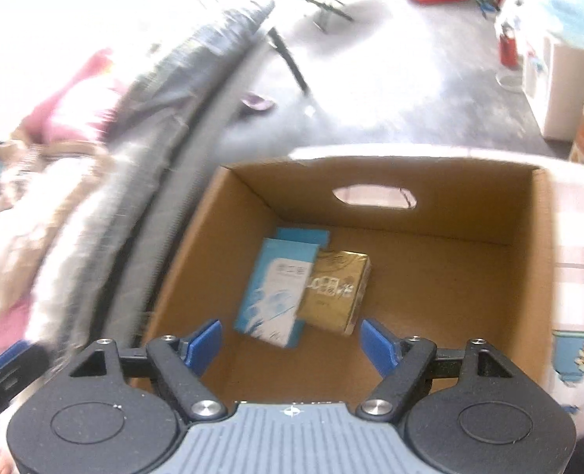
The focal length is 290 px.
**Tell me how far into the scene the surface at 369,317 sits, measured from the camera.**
~25.1 cm

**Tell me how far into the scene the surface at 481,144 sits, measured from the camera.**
~70.5 cm

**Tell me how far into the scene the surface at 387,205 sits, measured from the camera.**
~24.7 cm

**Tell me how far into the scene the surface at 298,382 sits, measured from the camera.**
~25.3 cm

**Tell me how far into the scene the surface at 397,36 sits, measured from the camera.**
~115.8 cm

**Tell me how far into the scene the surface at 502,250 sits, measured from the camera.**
~21.3 cm

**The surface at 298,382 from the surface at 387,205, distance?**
~18.4 cm

